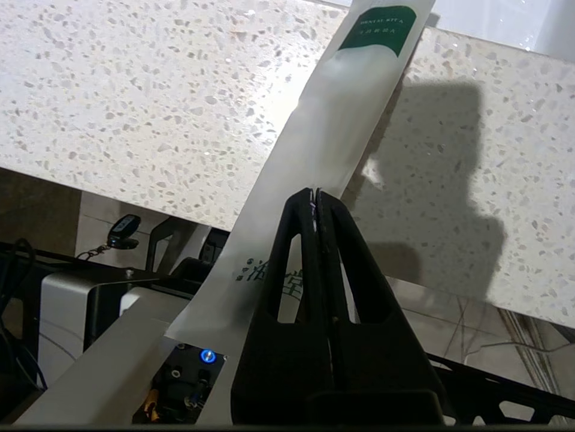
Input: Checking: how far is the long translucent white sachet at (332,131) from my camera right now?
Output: Approx. 13.9cm
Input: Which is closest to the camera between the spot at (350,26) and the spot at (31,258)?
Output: The spot at (350,26)
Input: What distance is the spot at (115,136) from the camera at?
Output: Approx. 22.2cm
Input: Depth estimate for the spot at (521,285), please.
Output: Approx. 21.0cm
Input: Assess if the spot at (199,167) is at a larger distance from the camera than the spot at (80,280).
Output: No
